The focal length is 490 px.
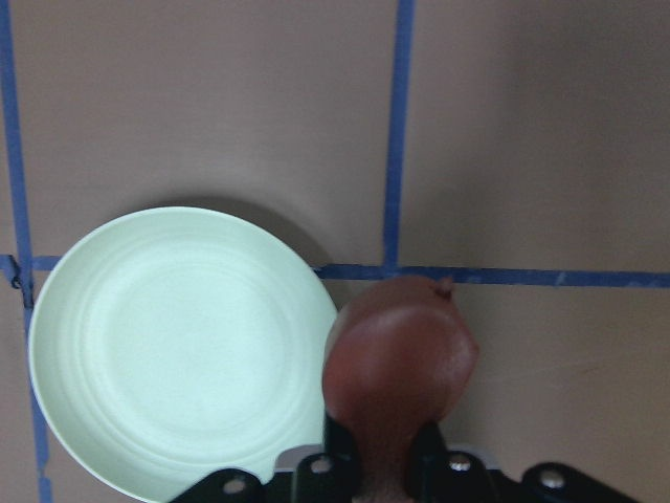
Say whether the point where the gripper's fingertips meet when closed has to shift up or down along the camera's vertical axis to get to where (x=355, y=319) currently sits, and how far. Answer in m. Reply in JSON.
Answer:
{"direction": "up", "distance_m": 0.038}

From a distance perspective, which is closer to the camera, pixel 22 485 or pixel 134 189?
pixel 134 189

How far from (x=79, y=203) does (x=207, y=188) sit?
84 millimetres

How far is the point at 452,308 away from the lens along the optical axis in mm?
147

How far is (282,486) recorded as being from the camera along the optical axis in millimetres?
115

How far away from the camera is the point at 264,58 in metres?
0.293

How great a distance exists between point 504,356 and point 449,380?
0.205m

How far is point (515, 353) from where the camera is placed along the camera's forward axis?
322 mm

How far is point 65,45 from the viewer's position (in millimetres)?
295

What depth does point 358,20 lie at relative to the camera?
28.8 cm

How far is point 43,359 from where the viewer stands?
30.9cm

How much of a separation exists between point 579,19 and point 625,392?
24.0 cm

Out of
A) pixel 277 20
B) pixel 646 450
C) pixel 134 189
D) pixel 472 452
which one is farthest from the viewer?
pixel 646 450

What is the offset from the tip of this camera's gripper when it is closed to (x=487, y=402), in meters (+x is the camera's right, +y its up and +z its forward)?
(0.089, -0.044, 0.169)

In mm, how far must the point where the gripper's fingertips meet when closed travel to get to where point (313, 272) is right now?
142

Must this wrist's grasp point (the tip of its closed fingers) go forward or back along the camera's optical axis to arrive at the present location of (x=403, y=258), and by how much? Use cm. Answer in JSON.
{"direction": "forward", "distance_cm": 15.3}

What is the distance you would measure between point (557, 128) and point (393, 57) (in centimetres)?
10.9

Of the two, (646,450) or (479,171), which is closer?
(479,171)

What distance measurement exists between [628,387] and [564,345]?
0.176ft

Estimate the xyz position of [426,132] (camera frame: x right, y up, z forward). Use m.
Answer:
(0.055, 0.074, 0.298)

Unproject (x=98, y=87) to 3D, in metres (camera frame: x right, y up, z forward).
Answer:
(-0.147, 0.102, 0.299)

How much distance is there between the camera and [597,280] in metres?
0.312

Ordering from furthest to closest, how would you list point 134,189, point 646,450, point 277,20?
1. point 646,450
2. point 134,189
3. point 277,20

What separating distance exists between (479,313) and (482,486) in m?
0.221

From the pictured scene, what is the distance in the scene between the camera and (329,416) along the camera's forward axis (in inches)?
5.56

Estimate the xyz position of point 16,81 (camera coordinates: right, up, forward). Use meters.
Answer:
(-0.199, 0.107, 0.300)

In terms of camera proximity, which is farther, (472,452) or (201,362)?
(201,362)
